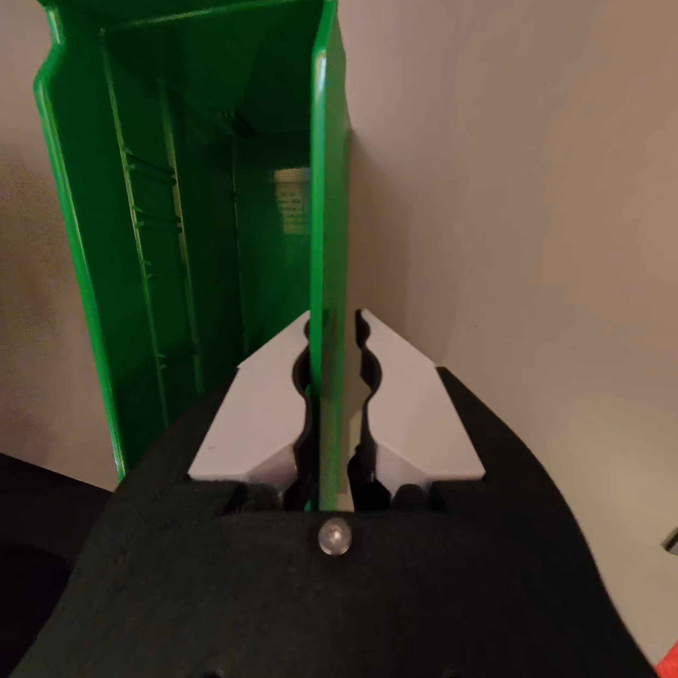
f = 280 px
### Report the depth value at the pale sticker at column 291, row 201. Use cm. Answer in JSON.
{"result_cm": 18.4}

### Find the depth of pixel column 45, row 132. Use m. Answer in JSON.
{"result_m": 0.099}

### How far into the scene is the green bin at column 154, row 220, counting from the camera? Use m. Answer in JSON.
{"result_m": 0.137}

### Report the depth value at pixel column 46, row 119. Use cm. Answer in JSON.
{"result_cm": 9.8}

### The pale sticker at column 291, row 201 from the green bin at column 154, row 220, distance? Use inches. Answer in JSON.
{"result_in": 3.2}

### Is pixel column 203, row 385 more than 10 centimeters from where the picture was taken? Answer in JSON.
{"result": true}

